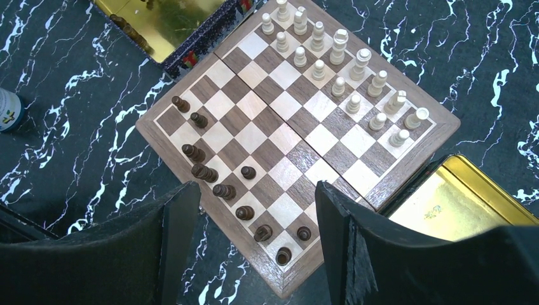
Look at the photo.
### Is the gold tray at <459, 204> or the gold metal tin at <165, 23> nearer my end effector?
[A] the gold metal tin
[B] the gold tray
[B]

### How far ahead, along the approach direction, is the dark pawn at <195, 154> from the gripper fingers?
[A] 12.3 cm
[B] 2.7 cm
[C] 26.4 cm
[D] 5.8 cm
[A]

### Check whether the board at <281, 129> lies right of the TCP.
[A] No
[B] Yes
[B]

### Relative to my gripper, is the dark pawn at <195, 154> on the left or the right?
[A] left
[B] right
[A]

